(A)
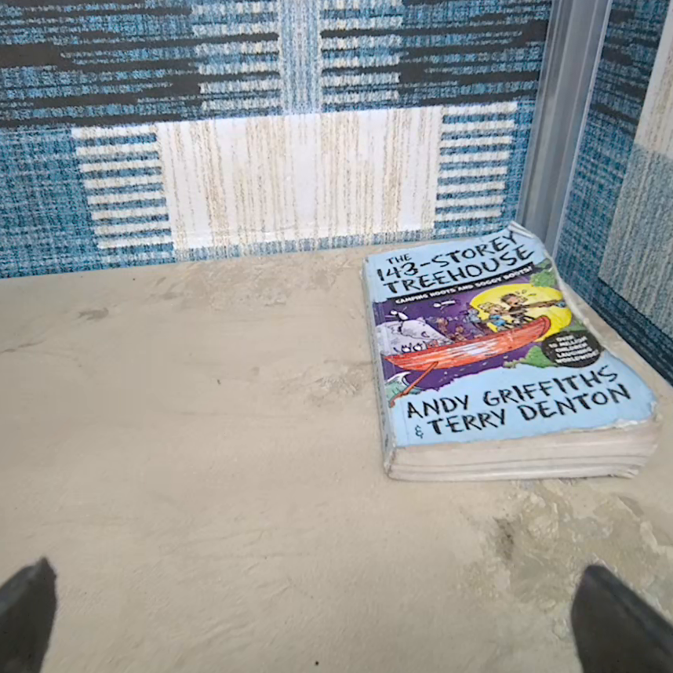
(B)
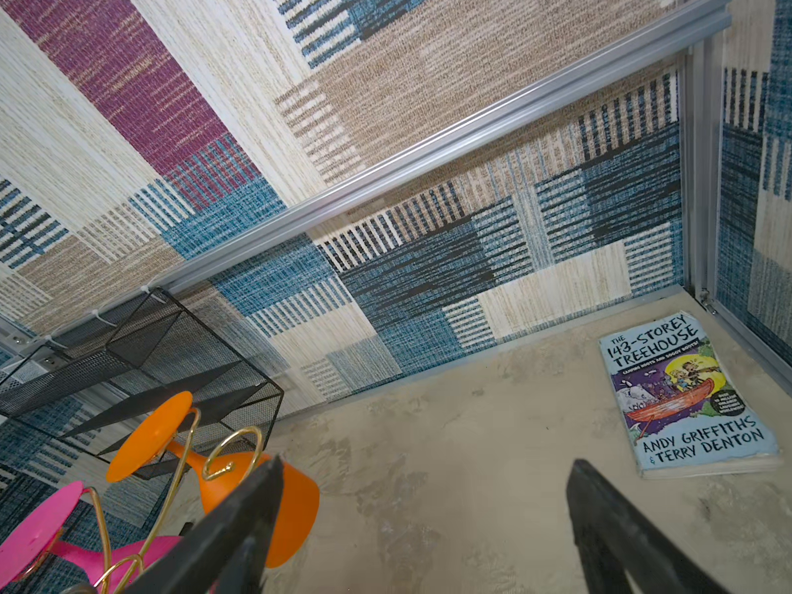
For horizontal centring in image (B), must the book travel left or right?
Left.
